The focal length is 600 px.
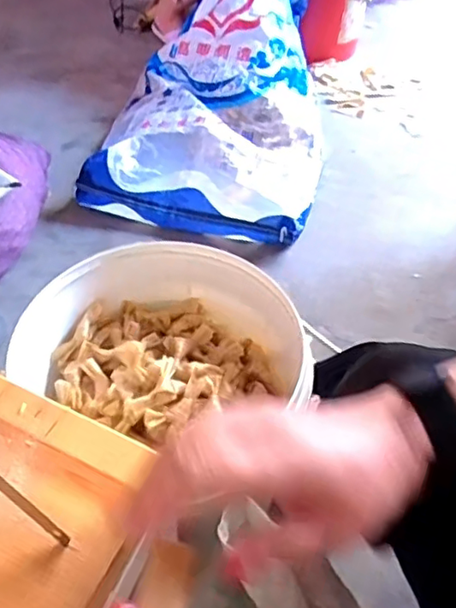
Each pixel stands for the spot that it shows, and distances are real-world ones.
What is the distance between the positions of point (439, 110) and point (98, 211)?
2.964 ft

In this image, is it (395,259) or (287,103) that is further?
(287,103)

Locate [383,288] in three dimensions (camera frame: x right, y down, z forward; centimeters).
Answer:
(29.2, -2.9, 112.7)

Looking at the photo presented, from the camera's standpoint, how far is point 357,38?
1772 mm

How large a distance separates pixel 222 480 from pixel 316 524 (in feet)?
0.160

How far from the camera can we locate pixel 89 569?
1.091ft

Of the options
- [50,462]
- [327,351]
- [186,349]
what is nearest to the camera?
[50,462]

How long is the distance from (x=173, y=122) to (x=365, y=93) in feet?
2.097

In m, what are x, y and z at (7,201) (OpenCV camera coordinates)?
(-0.399, -0.185, 1.065)

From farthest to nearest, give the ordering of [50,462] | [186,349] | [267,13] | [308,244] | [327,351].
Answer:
[267,13] → [308,244] → [327,351] → [186,349] → [50,462]

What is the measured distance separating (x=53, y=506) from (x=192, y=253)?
38.7cm

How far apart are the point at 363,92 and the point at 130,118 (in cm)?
66.9

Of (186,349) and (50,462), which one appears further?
(186,349)

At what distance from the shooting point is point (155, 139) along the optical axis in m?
1.219

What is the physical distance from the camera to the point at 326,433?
30.4 centimetres

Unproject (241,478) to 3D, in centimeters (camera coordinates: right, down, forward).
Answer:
(0.6, 7.9, 27.6)

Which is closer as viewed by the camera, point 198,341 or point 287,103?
point 198,341

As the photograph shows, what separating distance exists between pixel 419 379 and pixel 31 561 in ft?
1.018

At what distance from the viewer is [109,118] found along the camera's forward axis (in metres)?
1.516

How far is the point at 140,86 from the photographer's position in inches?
58.80

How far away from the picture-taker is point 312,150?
1359mm

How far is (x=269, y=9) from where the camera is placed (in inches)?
53.88

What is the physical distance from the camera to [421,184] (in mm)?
1368
